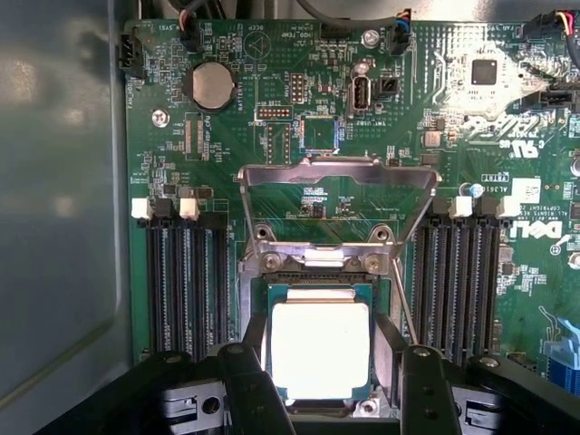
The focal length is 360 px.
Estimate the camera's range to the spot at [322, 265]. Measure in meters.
0.161 meters, roughly.
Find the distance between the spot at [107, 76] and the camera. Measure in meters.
0.151 meters.
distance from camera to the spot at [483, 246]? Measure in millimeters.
That's 161 millimeters.
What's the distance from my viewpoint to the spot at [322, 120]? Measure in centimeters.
The spot at [322, 120] sits about 16.1 centimeters away.
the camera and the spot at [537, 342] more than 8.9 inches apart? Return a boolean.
false
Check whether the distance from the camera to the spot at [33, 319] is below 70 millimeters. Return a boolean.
false
